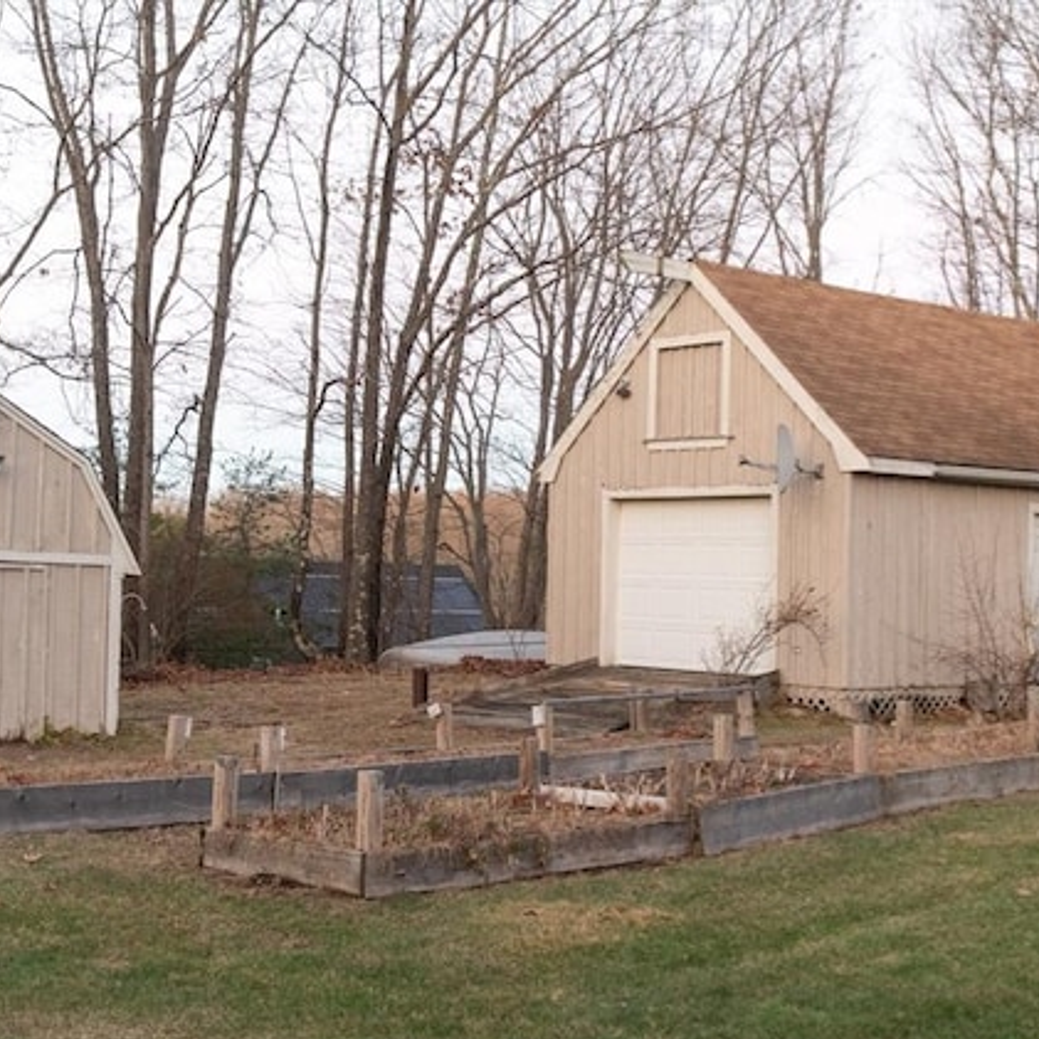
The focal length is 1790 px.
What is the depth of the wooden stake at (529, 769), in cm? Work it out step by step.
Edge pixels: (530, 736), (529, 795)
Physical size ≈ 36.7 cm
Size in the image = √((530 − 529)² + (795 − 736)²) = 59 px
Distance from the camera = focal length × physical size / size in the image = 1790 × 36.7 / 59 = 1113.4 cm
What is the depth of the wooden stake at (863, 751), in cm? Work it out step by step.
Edge pixels: (863, 720), (863, 775)
Physical size ≈ 35.8 cm
Size in the image = 775 − 720 = 55 px
Distance from the camera = focal length × physical size / size in the image = 1790 × 35.8 / 55 = 1165.1 cm
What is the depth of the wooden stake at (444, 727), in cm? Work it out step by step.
Edge pixels: (441, 702), (447, 752)
Physical size ≈ 38.9 cm
Size in the image = √((447 − 441)² + (752 − 702)²) = 50 px
Distance from the camera = focal length × physical size / size in the image = 1790 × 38.9 / 50 = 1392.6 cm
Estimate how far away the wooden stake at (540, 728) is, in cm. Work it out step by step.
Edge pixels: (542, 702), (543, 752)
Physical size ≈ 35.7 cm
Size in the image = √((543 − 542)² + (752 − 702)²) = 50 px
Distance from the camera = focal length × physical size / size in the image = 1790 × 35.7 / 50 = 1278.1 cm
